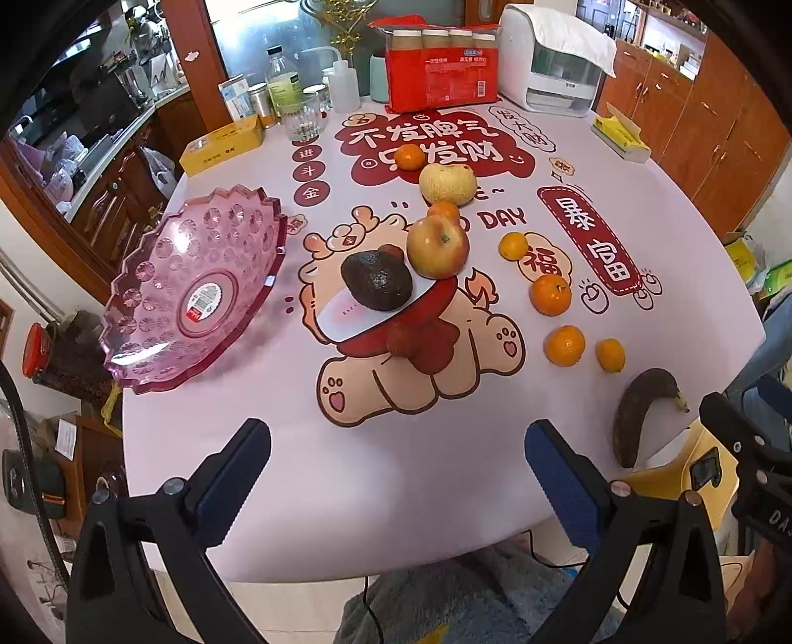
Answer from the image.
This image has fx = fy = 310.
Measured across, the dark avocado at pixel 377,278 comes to 57 mm.
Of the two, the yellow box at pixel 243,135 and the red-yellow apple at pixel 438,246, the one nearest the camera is the red-yellow apple.
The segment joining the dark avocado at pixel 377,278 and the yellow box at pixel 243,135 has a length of 485 mm.
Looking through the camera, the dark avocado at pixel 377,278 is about 269 mm away.
